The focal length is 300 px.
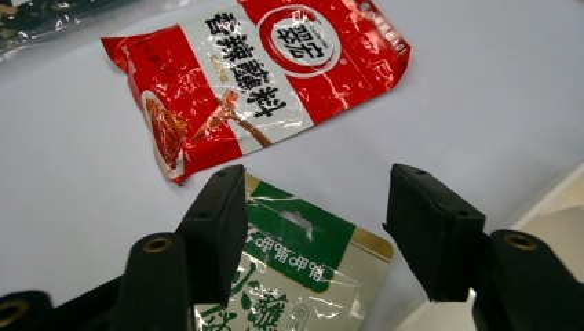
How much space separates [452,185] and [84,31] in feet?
1.092

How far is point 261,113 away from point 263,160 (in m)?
0.037

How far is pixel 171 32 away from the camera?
0.820 ft

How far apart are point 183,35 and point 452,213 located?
0.821ft

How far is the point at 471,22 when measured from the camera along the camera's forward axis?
0.868ft

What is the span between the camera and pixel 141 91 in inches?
8.94

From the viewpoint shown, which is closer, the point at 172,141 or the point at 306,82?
the point at 172,141

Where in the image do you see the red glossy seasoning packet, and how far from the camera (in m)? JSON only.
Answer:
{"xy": [255, 76], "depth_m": 0.240}

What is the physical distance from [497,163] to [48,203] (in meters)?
0.326

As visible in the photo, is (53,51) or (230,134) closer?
(230,134)

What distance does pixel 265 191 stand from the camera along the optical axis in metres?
0.207

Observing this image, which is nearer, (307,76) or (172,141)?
(172,141)

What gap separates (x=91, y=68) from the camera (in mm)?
259

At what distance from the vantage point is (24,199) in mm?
217

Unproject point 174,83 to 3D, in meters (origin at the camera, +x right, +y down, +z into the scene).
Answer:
(-0.091, -0.063, 0.231)

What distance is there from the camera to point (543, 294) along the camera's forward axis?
0.169 feet

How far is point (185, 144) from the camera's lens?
8.40 inches

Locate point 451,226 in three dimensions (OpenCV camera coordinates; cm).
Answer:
(3.7, 1.4, 6.9)
